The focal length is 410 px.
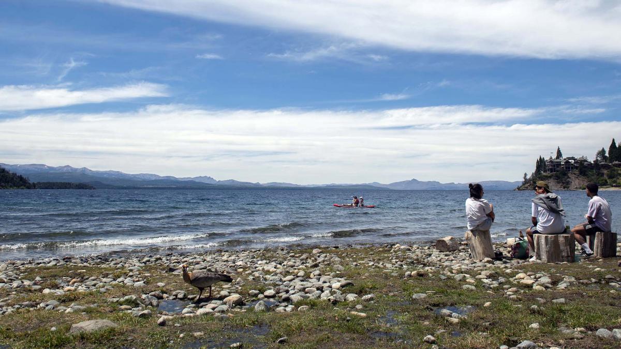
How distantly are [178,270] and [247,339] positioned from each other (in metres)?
8.64

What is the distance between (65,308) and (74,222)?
33779mm

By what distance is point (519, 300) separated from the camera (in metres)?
8.42

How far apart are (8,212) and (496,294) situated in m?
56.8

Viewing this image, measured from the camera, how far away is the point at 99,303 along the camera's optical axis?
9.32 meters

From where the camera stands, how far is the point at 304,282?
36.7 ft

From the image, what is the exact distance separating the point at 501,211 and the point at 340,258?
43.7m

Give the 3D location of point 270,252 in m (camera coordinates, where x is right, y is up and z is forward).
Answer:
(-2.08, -4.02, 21.45)

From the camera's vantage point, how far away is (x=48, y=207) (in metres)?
59.8

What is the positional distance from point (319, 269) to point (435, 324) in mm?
6932

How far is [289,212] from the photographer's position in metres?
53.3

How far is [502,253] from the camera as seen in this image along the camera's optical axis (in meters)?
15.0

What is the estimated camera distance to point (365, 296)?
9.11 meters

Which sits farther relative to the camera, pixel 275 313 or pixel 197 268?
pixel 197 268

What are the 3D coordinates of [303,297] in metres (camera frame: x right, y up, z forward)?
(-0.16, -2.80, 9.41)

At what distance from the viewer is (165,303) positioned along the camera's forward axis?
9.66 m

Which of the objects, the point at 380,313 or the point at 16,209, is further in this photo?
the point at 16,209

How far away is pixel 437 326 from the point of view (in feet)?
22.9

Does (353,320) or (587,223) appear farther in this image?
(587,223)

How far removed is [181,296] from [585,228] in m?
13.1

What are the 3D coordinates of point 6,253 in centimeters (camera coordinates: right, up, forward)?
(-1653, -430, 2252)

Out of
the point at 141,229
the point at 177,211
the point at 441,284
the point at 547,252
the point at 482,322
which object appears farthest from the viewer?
the point at 177,211

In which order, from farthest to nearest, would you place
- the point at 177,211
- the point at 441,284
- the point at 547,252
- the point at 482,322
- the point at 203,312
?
the point at 177,211 > the point at 547,252 > the point at 441,284 > the point at 203,312 > the point at 482,322
